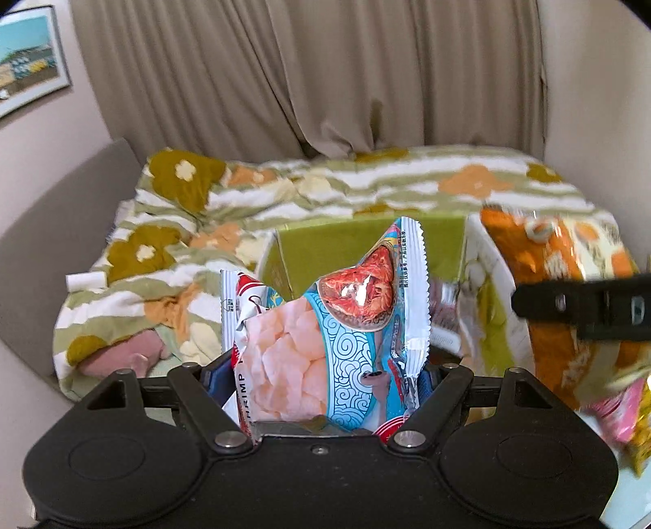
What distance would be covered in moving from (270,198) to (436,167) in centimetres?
61.6

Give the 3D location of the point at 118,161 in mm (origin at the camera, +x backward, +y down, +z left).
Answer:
(-1107, -568, 945)

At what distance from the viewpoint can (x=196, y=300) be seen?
69.4 centimetres

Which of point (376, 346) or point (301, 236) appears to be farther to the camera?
point (301, 236)

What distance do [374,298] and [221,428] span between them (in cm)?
7.5

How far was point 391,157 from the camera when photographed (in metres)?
1.134

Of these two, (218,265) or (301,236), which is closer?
(301,236)

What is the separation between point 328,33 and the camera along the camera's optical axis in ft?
2.952

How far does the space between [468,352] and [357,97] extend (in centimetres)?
115.2

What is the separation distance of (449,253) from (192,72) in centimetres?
133.7

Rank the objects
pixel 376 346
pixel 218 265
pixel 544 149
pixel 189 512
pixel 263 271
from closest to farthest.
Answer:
pixel 189 512
pixel 376 346
pixel 263 271
pixel 218 265
pixel 544 149

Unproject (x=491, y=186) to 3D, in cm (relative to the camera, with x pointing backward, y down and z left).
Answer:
(-88.7, -33.2, -59.3)

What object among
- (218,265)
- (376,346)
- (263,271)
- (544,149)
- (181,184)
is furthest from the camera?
(544,149)

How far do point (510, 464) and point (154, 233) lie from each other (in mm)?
1069

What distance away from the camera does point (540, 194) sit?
2.691 ft

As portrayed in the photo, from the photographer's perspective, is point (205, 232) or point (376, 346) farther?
point (205, 232)

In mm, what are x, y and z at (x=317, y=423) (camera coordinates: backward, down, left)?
(-107, 54, 1)

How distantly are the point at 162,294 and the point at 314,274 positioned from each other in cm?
51.3

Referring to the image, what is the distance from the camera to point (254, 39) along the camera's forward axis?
3.012ft

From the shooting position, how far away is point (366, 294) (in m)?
0.118

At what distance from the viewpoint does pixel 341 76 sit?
1.031 metres

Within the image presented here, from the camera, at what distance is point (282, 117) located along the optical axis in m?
1.205

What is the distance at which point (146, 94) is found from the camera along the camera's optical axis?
1050 mm
